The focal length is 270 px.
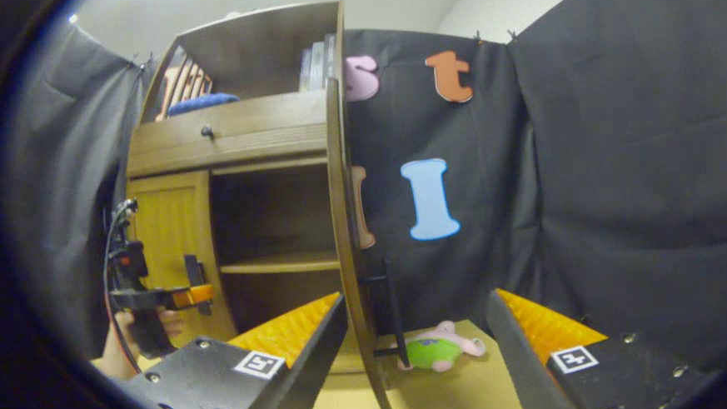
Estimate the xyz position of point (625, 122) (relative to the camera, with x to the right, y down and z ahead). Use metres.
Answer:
(0.751, -0.266, 0.456)

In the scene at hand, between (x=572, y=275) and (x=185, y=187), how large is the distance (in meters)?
1.179

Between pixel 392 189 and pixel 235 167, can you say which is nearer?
pixel 235 167

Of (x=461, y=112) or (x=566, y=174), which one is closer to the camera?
(x=566, y=174)

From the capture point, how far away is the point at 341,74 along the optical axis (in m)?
0.537

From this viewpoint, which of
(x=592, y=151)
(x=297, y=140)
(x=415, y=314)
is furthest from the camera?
(x=415, y=314)

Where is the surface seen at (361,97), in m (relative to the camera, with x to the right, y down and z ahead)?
(-0.019, -0.453, 0.927)

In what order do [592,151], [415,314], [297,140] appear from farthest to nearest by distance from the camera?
[415,314], [592,151], [297,140]

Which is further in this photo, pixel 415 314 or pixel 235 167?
pixel 415 314

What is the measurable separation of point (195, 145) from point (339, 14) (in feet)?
1.799

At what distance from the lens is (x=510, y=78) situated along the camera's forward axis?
92.7cm

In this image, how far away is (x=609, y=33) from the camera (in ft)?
1.296

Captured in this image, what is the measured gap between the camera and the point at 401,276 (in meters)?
0.862

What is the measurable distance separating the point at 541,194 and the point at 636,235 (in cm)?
44.5

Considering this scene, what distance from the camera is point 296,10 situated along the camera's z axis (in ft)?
1.963

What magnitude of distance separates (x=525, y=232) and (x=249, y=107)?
0.993 meters

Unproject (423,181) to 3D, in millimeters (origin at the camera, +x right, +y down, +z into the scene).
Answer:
(204, -90, 889)

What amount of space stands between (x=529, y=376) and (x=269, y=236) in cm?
83.2

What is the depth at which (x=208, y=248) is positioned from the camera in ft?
1.550

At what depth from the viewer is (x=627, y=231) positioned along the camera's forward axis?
19.29 inches

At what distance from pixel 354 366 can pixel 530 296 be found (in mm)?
778

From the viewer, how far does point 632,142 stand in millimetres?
446

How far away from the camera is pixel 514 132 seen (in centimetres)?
89.1
